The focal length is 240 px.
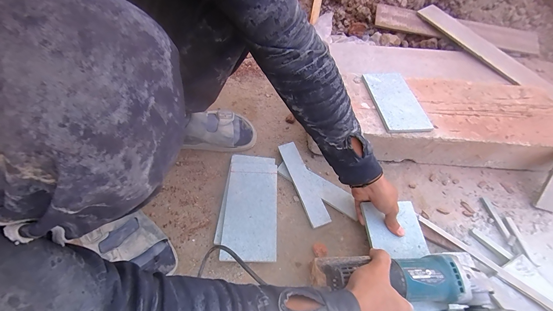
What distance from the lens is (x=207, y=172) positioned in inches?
21.49

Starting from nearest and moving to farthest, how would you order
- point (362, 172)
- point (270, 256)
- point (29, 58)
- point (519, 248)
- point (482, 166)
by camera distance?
point (29, 58), point (362, 172), point (270, 256), point (519, 248), point (482, 166)

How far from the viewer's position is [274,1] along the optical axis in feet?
0.81

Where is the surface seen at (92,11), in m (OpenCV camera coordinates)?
(-0.085, -0.067, 0.113)

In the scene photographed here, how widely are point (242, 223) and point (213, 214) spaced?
7.3cm

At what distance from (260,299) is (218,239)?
22.3 cm

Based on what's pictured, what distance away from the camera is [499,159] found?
56.7 centimetres

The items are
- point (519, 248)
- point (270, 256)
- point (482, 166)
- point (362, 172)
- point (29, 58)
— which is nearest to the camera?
point (29, 58)

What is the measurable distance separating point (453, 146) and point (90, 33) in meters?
0.64

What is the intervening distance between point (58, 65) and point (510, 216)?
0.76m

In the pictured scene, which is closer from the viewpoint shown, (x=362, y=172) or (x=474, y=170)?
(x=362, y=172)

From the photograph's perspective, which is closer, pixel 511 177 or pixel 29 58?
pixel 29 58

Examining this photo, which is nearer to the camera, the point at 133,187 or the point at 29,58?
the point at 29,58

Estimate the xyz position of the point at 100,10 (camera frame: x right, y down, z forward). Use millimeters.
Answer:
(-83, -68, 115)

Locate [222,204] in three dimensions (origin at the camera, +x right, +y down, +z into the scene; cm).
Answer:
(-10.9, 9.8, 48.5)

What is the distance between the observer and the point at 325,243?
1.560 feet

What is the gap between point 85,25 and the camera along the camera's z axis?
0.363 ft

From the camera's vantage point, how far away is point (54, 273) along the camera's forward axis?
0.15m

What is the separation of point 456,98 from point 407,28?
1.511 ft

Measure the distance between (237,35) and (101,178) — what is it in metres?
0.32

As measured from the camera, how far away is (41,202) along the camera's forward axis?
0.419 ft

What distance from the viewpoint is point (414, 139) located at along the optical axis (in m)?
0.52

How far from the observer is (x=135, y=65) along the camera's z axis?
0.12 metres
